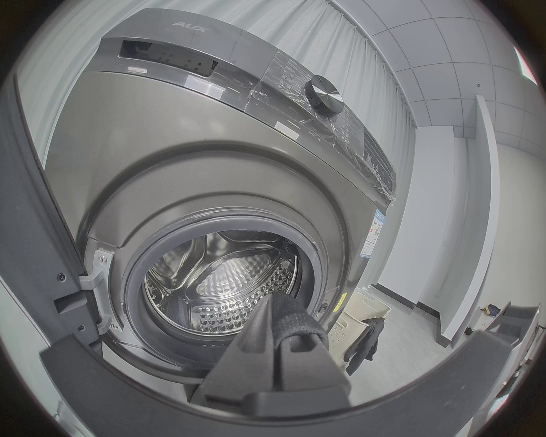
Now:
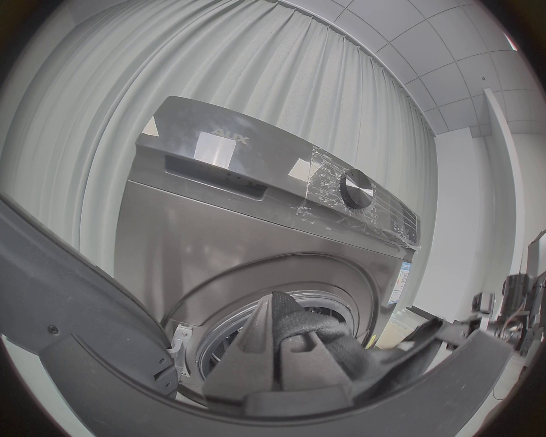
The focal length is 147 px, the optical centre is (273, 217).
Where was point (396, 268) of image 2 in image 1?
[370, 213]
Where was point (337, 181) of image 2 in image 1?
[301, 83]
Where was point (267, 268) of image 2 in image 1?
[206, 162]
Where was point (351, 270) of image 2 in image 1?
[318, 195]
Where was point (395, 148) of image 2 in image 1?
[375, 126]
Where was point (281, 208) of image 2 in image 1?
[231, 88]
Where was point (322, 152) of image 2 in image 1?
[287, 56]
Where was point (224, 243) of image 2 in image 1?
[155, 119]
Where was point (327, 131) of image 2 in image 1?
hidden
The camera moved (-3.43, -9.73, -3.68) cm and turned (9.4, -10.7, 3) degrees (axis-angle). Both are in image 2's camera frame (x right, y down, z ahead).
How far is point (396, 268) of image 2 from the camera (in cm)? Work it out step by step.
Same point in image 1: (370, 213)
Lens distortion: too large to triangulate
Depth by eye ≈ 26.8 cm
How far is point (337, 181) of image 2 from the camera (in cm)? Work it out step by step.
Same point in image 1: (301, 83)
Lens distortion: too large to triangulate
Depth by eye ≈ 20.1 cm
